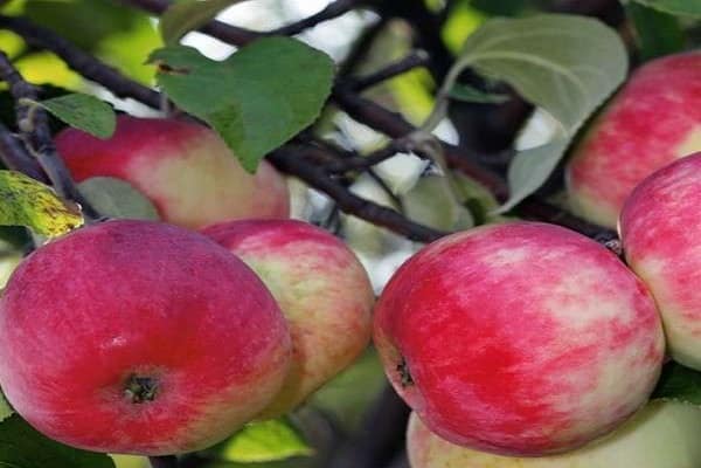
what depth is the sunlit leaf @ (249, 91) at
Use meters.
roughly 0.600 m

Depth order question: does the green leaf @ (548, 77) come after the apple @ (519, 339) going away from the camera?
yes

Estimate depth: the spot at (161, 233). Use meters.
roughly 0.541 m

In this picture, how far from the camera is the spot at (152, 260) in meters?
roughly 0.532 m

how far is it the apple @ (519, 339) to the green leaf @ (548, 77)
Use meters.
roughly 0.169 m

